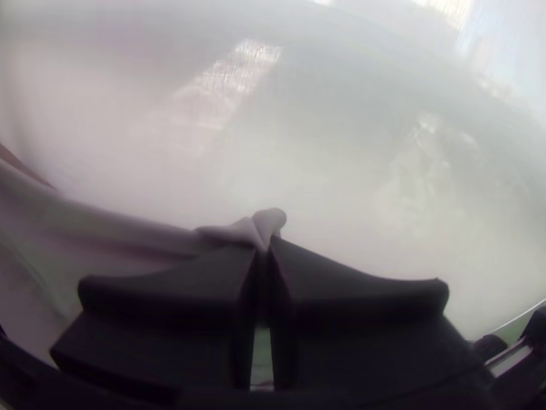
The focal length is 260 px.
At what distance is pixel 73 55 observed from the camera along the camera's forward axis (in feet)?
0.665

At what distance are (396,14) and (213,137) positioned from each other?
209mm

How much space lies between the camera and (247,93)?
0.680 ft

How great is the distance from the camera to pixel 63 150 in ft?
0.751

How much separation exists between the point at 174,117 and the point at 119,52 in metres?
0.099

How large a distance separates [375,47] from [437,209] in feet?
0.565

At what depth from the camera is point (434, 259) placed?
25.0 centimetres

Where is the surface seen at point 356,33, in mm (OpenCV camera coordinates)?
(75, -147, 184)

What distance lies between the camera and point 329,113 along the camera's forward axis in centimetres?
20.9

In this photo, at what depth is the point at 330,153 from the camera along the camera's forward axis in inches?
8.80

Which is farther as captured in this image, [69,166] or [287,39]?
[69,166]

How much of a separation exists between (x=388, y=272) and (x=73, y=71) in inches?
16.66

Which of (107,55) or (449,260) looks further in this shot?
(449,260)

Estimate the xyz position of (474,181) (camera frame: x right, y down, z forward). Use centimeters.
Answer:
(22.1, -1.8, 22.3)

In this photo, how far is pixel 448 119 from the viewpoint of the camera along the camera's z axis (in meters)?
0.207

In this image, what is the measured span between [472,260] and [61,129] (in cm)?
52.2

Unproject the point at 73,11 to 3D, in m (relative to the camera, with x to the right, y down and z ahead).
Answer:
(-0.235, -0.216, 0.168)

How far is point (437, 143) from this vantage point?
215 millimetres

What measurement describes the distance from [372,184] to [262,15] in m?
0.182

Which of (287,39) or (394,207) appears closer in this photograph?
(287,39)

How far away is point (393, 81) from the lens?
0.199 m
